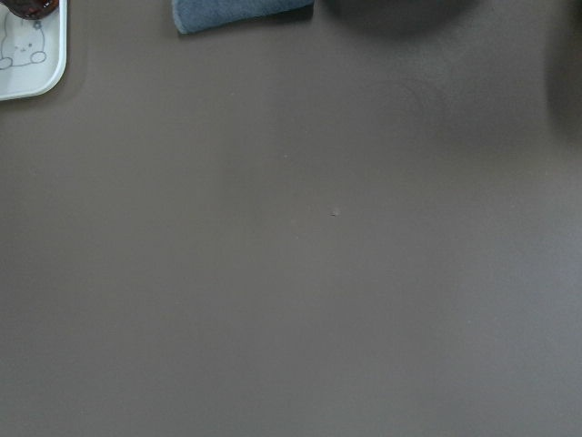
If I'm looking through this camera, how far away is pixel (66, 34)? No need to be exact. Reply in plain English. The distance from the camera to pixel (66, 34) is 13 inches.
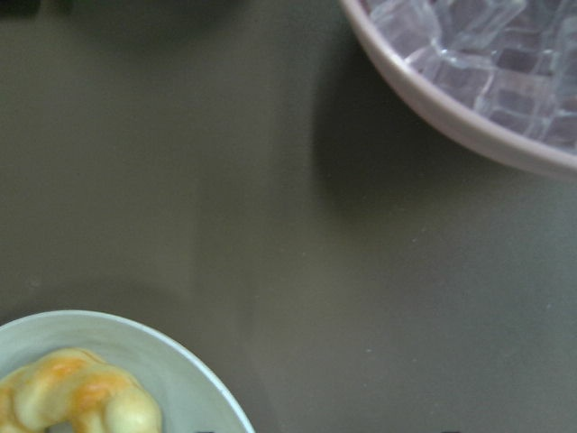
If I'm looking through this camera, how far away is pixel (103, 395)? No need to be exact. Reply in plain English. The distance from the camera to pixel (103, 395) is 7 inches.
